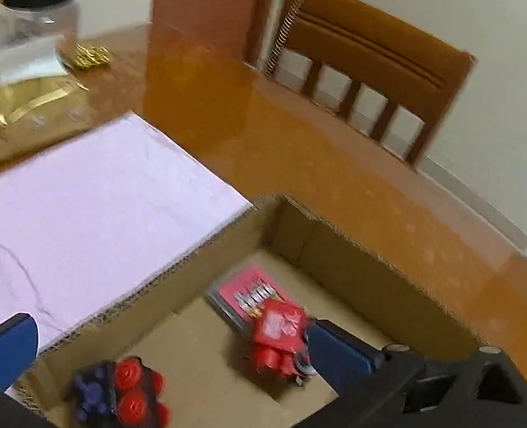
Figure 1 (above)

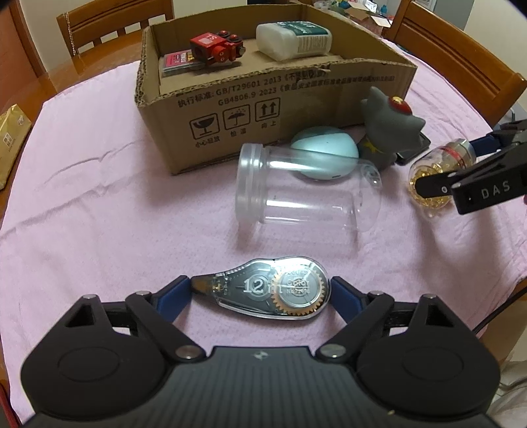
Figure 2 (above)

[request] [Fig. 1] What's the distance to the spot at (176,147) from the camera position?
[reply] 455 millimeters
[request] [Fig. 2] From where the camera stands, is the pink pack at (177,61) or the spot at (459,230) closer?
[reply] the spot at (459,230)
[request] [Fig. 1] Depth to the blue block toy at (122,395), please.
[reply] 211 millimeters
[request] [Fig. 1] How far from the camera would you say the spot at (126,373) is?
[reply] 216 millimeters
